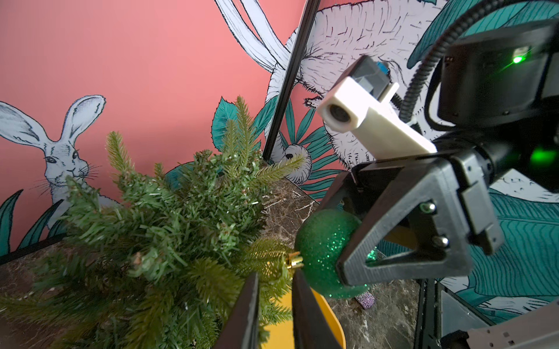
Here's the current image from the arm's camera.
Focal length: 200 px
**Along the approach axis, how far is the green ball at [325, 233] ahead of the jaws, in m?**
0.030 meters.

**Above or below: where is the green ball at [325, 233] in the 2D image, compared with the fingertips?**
Above.

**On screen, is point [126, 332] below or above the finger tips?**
Below.

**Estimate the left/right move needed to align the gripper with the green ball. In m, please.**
0.032 meters to the right.

